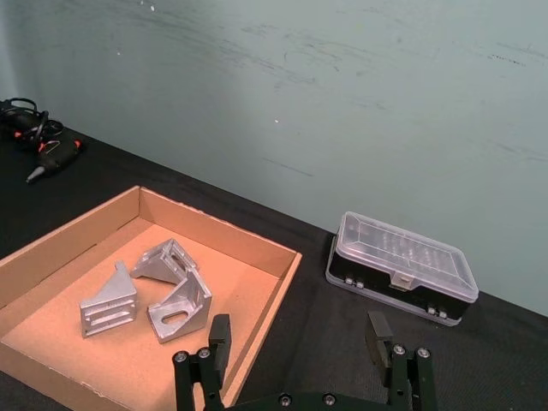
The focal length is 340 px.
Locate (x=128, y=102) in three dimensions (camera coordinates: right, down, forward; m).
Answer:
(-0.353, -0.254, 0.819)

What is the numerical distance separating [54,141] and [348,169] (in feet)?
1.703

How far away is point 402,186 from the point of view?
2.244 feet

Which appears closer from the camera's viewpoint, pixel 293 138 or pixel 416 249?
pixel 416 249

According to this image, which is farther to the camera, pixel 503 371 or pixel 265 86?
pixel 265 86

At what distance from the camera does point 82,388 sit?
0.193m

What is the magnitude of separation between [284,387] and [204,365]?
16.1 centimetres

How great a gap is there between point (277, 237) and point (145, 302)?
186 mm

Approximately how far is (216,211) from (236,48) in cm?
40.0

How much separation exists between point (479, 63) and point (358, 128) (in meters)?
0.223

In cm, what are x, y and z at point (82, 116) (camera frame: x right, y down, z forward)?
(-50.7, -23.8, 89.0)

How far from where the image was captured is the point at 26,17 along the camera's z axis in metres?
0.814

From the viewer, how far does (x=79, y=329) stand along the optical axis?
0.260 meters

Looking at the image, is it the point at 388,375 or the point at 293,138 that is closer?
the point at 388,375

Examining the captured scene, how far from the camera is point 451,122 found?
0.603 meters

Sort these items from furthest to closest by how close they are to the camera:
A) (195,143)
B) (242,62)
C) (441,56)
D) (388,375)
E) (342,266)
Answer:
(195,143) > (242,62) > (441,56) > (342,266) > (388,375)

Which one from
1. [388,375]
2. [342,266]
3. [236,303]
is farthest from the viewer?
[342,266]

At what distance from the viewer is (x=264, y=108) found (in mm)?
711

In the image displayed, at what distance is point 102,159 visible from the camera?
1.591 ft

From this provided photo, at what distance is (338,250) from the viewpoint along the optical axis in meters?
0.361

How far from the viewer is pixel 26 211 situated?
0.358 meters

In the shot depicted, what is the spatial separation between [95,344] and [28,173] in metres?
0.275

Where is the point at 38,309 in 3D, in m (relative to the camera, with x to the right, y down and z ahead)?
(-0.186, 0.082, 0.265)
